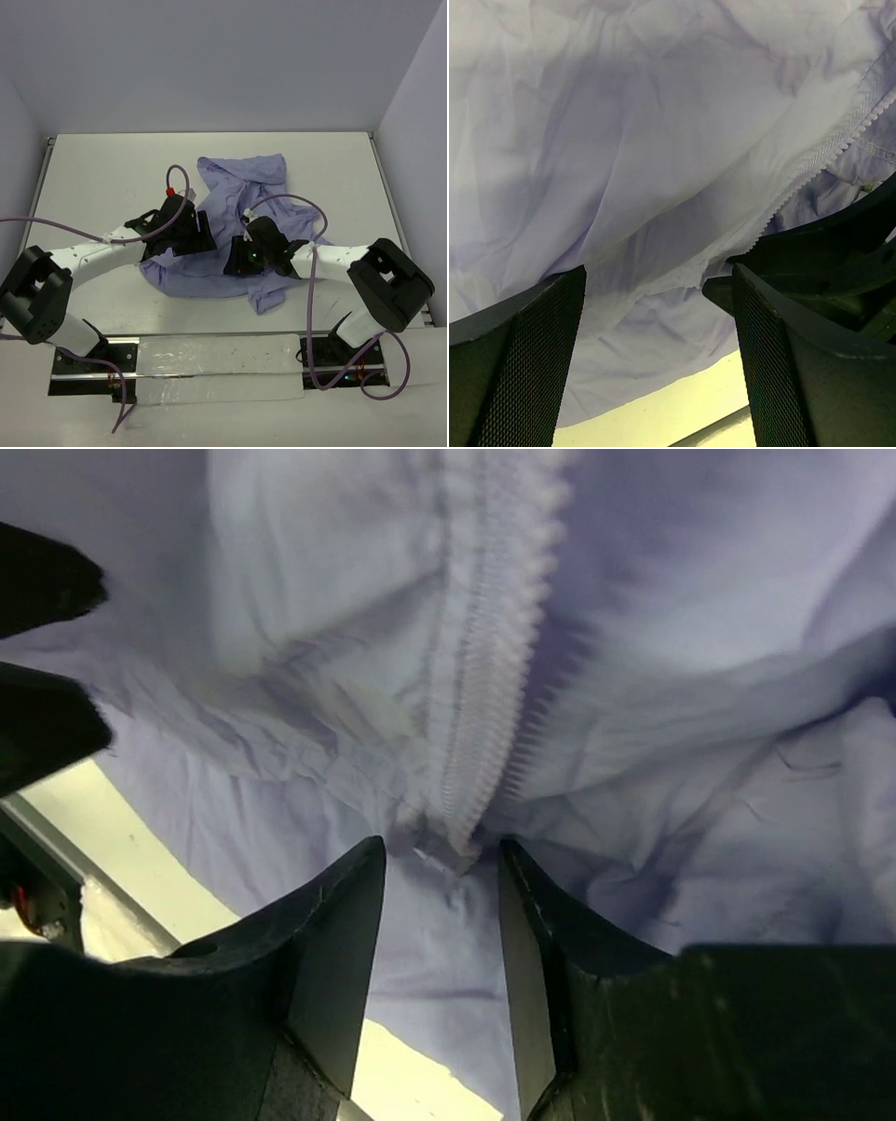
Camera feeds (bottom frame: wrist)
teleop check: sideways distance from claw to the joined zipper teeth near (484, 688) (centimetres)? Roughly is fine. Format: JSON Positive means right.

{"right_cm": 1}

